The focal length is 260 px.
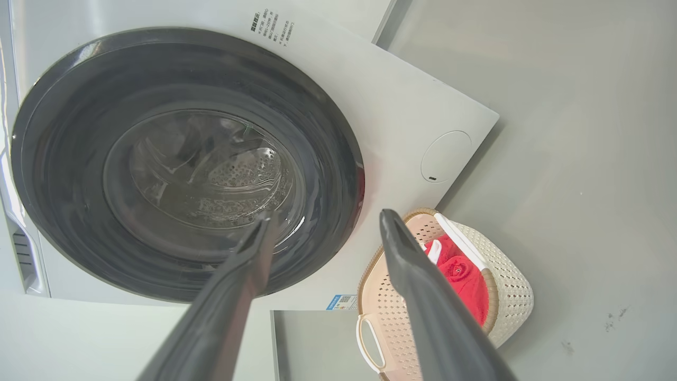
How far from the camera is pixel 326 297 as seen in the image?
628mm

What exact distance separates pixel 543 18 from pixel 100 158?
73.1cm

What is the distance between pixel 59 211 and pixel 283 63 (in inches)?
14.47

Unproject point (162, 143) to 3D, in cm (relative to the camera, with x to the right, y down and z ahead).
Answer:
(-25.9, -9.8, 38.0)

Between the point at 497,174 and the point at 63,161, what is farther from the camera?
the point at 497,174

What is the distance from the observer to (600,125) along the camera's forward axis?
1.106 ft

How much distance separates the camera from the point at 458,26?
63.2 centimetres

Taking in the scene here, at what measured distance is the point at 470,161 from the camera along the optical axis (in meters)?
0.53

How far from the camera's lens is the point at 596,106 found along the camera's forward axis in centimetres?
34.3

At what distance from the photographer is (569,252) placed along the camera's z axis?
34.6cm

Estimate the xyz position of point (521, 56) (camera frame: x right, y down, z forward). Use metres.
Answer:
(0.333, -0.280, 0.463)

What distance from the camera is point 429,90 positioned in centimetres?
41.3

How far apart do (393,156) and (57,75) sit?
0.45 metres

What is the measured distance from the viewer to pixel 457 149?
0.48 m

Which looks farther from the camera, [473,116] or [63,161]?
[473,116]

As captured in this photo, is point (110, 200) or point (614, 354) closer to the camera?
point (614, 354)

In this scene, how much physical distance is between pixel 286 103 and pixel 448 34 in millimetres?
561

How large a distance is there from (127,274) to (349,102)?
46.9cm

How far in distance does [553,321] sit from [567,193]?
0.18m

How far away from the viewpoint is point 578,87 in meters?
0.37

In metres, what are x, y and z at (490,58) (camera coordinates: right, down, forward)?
(0.312, -0.313, 0.528)
